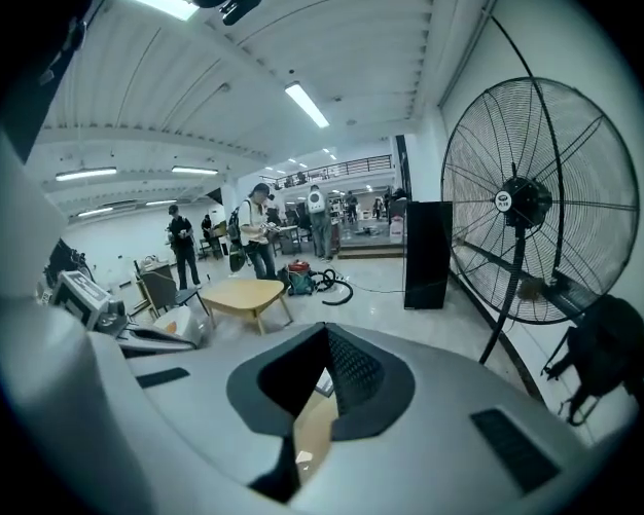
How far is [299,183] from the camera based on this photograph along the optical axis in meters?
4.71

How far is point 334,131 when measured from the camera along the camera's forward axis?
9.476 ft

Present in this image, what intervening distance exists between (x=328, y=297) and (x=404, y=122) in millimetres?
3813

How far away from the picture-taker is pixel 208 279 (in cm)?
331.0

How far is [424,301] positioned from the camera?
4.487ft

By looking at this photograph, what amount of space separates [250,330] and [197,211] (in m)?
6.08

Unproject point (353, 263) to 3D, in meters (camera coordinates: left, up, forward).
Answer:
(-0.609, -0.122, 2.977)

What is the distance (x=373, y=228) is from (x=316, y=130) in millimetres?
2917

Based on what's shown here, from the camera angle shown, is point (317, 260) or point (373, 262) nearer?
point (373, 262)

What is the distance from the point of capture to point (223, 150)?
8.677 ft

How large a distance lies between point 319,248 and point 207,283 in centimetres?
268.3

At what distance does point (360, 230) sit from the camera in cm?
433.1

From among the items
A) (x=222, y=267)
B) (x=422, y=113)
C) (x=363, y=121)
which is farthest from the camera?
(x=222, y=267)

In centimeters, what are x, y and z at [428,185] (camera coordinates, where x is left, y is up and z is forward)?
(-201.0, 133.9, 239.1)

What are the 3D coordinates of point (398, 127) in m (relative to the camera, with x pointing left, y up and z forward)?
(-1.655, 2.799, 2.503)

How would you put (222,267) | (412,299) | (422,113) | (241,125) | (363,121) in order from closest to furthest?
(412,299)
(422,113)
(241,125)
(363,121)
(222,267)

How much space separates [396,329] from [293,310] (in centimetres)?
113.2

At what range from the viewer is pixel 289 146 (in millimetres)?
3428

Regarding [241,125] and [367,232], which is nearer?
[241,125]

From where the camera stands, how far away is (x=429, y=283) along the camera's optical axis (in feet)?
4.23

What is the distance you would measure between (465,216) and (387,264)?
1483 mm

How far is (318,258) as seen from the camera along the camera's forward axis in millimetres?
3613
